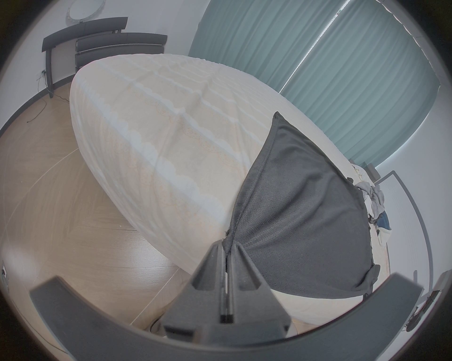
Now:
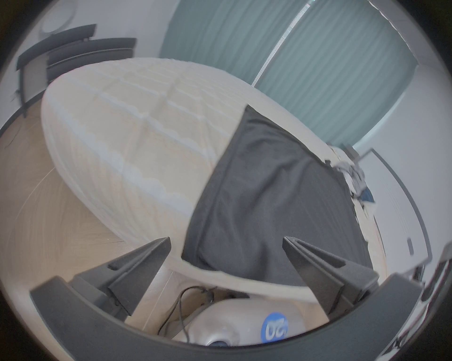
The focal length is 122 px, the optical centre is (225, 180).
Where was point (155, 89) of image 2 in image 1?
[189, 87]
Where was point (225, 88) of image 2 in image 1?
[255, 93]
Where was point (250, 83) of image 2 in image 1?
[277, 91]
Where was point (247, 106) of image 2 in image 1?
[277, 113]
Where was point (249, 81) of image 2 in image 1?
[276, 89]
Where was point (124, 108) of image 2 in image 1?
[159, 101]
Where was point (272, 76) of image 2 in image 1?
[300, 85]
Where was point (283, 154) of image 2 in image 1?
[310, 166]
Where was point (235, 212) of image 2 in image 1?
[265, 221]
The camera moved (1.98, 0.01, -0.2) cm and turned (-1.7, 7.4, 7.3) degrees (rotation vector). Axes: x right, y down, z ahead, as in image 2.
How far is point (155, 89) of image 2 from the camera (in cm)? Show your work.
Same point in image 1: (189, 87)
Lens distortion: too large to triangulate
Depth by eye ≈ 19.7 cm
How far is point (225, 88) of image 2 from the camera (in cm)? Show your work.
Same point in image 1: (255, 93)
Lens distortion: too large to triangulate
Depth by eye ≈ 42.6 cm
